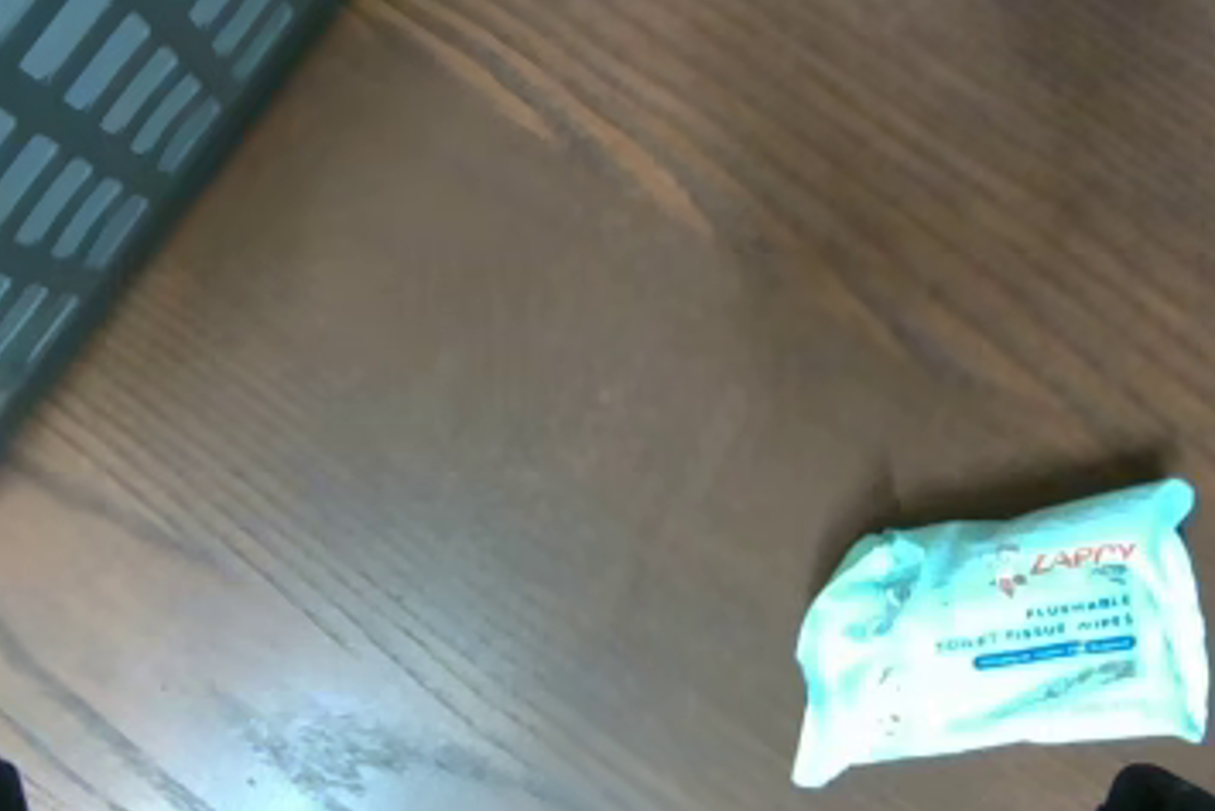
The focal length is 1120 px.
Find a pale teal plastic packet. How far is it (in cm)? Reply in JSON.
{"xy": [997, 631], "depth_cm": 33.8}
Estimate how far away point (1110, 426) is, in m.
0.363
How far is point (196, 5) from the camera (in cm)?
27.9
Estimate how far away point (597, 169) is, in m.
0.375
